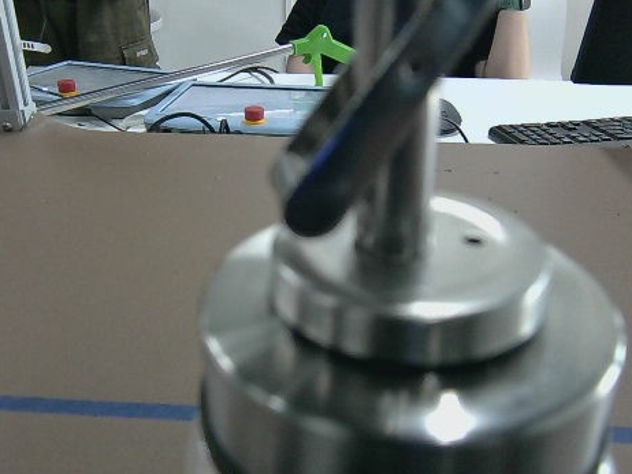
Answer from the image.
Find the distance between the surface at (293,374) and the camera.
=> about 13.9 cm
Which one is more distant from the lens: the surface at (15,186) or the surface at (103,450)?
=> the surface at (15,186)
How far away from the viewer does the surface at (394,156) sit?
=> about 13.7 cm
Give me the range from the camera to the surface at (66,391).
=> about 31.3 cm
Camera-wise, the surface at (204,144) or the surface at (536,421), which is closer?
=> the surface at (536,421)
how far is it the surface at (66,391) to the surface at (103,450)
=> about 4.8 cm
